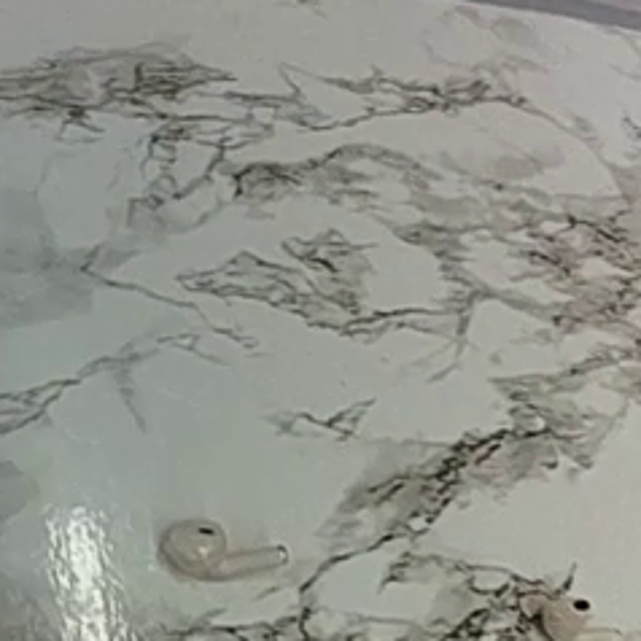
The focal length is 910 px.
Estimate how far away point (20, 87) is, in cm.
31.1
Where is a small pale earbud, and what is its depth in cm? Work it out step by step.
Position in the image: (195, 548)
Opposite edges: (162, 536), (261, 571)
Span in the image = sqrt((261 - 162)^2 + (571 - 536)^2) = 105 px
Actual span ≈ 3.0 cm
Distance = focal length * actual span / span in the image = 910 * 3.0 / 105 = 26.0 cm
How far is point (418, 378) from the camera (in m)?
0.306
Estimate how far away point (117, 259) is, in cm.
29.2
